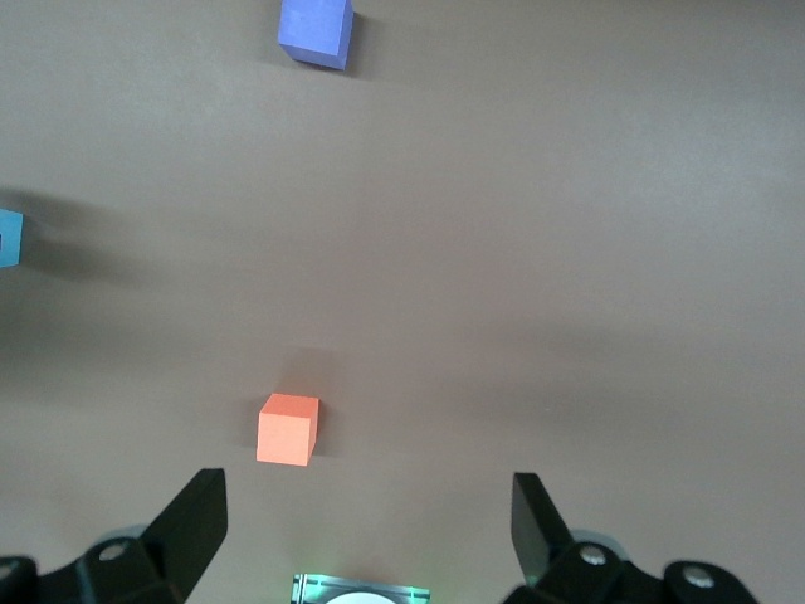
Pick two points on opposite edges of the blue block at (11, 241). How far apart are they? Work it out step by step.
Physical span ~ 6.3 cm
Edge pixels: (11, 212), (11, 266)
Apparent span = 266 - 212 = 54 px
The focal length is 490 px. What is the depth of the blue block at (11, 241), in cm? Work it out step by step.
Distance = focal length * physical span / apparent span = 490 * 6.3 / 54 = 57.2 cm
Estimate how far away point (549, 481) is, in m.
0.649
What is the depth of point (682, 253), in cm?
57.9
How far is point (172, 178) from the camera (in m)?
0.556
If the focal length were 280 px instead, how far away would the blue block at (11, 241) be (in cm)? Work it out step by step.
Distance = focal length * physical span / apparent span = 280 * 6.3 / 54 = 32.7 cm
